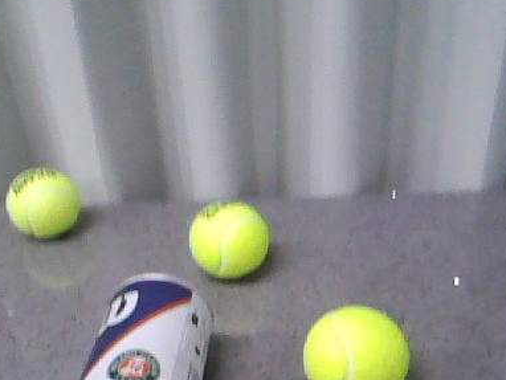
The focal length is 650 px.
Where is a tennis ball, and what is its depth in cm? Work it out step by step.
Position in the image: (355, 344)
Endpoints: (303, 357), (408, 357)
Size in the image = 408 − 303 = 105 px
Real size ≈ 6.4 cm
Distance = focal length × real size ÷ size in the image = 650 × 6.4 ÷ 105 = 39.6 cm
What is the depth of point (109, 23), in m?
0.608
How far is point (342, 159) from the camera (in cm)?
66.8
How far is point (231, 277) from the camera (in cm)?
54.8
